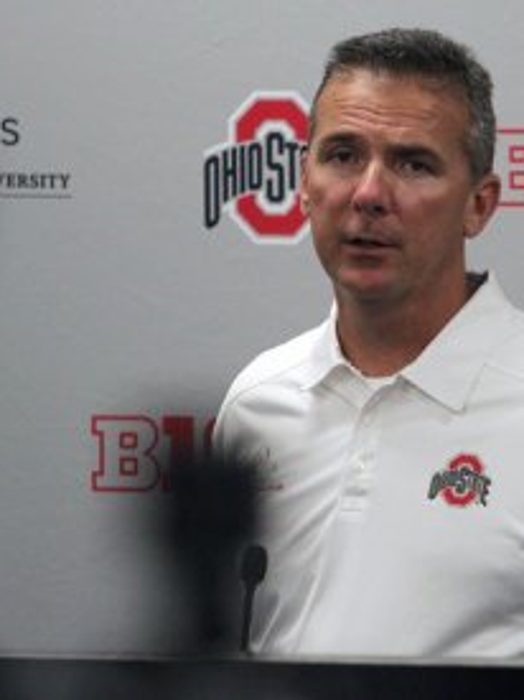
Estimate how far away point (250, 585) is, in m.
3.035
